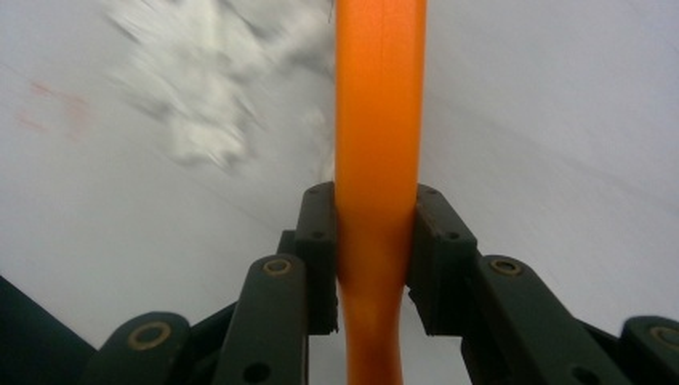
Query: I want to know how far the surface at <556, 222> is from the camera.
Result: 5.8 in
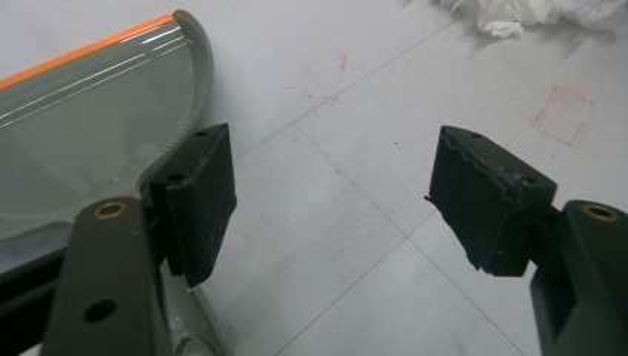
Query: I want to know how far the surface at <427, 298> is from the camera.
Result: 5.8 in
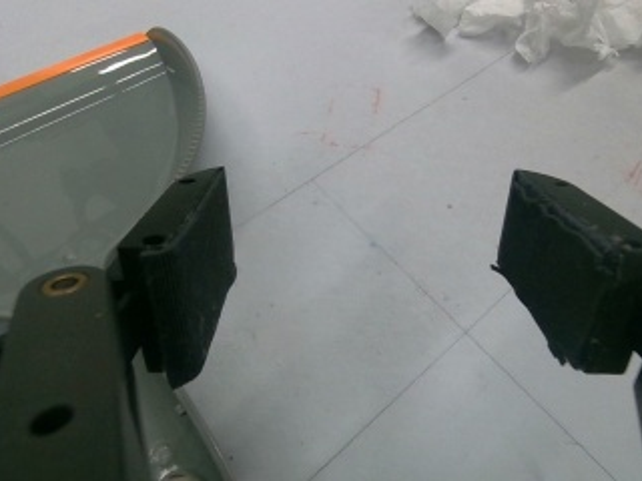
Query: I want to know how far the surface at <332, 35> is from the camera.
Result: 9.8 in
